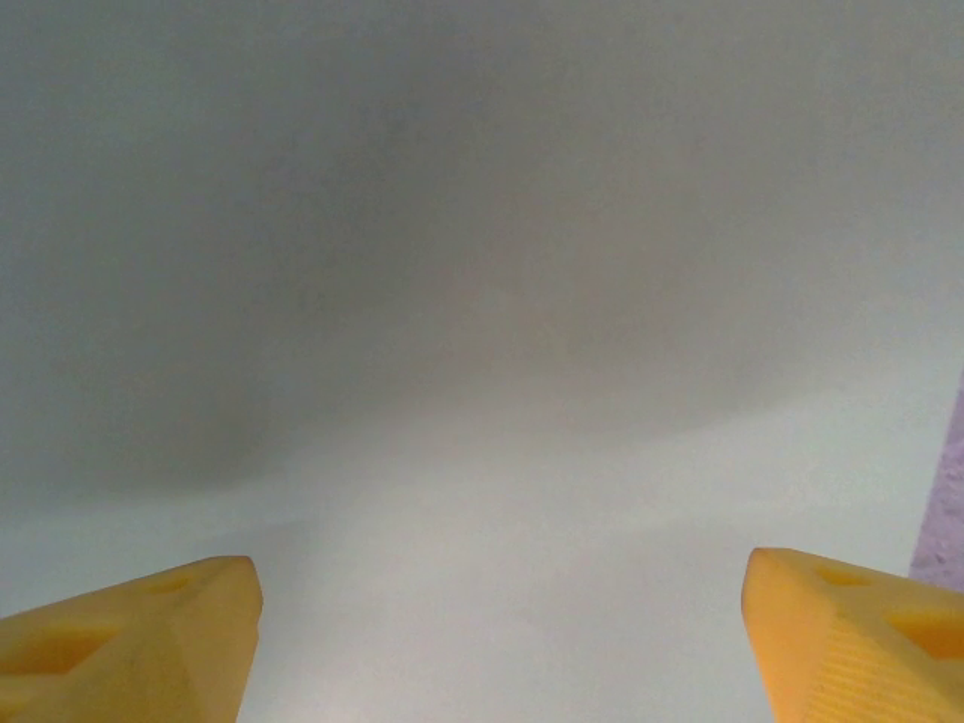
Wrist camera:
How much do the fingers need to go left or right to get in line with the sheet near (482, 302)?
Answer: left: 3 millimeters
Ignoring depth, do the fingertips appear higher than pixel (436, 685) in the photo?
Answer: yes
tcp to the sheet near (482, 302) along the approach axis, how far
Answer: 27 millimeters
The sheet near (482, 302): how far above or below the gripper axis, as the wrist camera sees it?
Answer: up: 37 millimeters
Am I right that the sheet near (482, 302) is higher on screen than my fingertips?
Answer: yes
